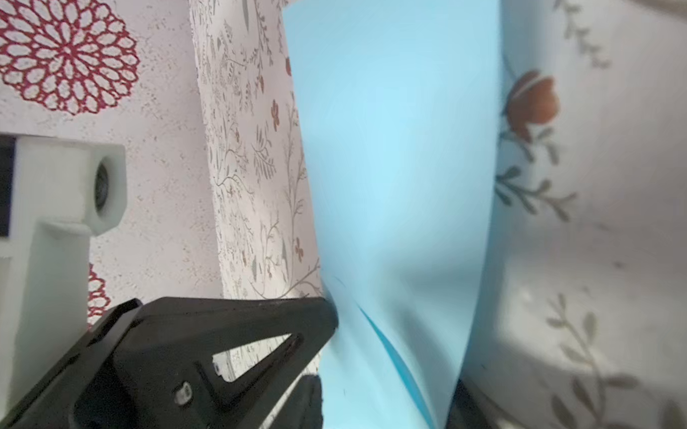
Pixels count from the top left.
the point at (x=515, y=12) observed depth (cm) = 6
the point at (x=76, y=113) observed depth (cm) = 55
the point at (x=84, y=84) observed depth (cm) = 55
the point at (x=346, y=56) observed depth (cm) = 11
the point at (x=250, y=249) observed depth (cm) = 35
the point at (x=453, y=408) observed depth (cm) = 8
